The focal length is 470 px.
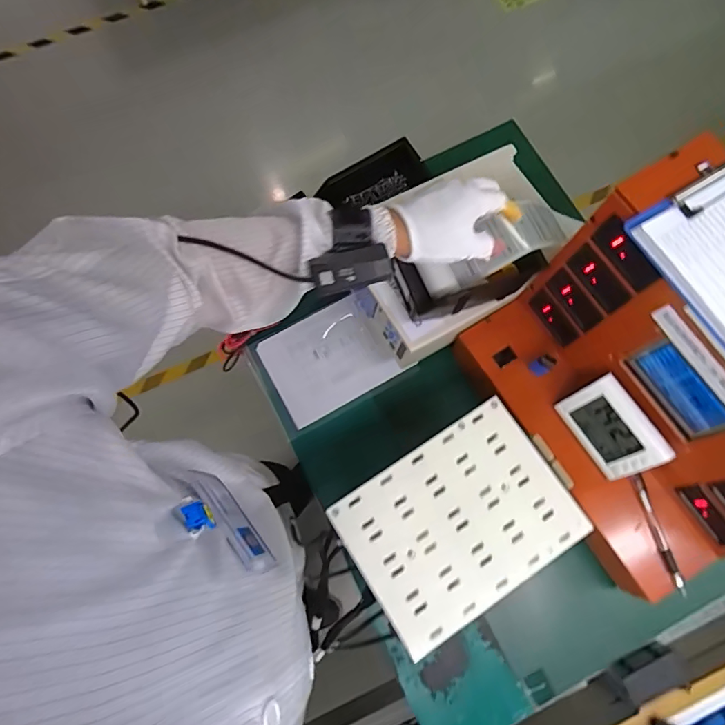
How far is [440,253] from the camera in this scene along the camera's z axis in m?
0.451

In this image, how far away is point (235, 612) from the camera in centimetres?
29.6

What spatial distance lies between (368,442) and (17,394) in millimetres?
519

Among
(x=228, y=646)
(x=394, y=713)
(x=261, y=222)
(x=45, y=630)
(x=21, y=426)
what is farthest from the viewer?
(x=394, y=713)

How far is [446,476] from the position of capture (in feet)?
1.719

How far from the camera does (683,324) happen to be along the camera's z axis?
458 millimetres

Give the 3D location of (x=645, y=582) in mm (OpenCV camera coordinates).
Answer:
(344, 267, 565)

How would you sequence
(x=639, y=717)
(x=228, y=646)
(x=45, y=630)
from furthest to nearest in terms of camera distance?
(x=639, y=717)
(x=228, y=646)
(x=45, y=630)

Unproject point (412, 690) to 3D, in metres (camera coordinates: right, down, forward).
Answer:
(0.065, 0.429, 0.608)

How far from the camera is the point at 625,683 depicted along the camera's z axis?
57.9 cm

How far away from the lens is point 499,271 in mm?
591

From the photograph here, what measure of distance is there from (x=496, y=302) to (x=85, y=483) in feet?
1.737

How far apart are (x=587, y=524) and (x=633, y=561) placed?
0.129 m

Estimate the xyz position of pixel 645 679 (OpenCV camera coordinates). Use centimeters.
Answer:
(35.3, 39.5, 57.9)

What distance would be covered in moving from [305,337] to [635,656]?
62.6cm

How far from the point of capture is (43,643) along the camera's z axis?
7.17 inches

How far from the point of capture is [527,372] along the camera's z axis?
628 millimetres

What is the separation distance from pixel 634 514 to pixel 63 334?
632mm

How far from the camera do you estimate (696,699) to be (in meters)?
0.571

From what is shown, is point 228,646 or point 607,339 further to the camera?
point 607,339

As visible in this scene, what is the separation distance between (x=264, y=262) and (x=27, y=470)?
0.252 m

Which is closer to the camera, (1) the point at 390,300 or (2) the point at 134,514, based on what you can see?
(2) the point at 134,514

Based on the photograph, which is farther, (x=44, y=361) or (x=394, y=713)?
(x=394, y=713)
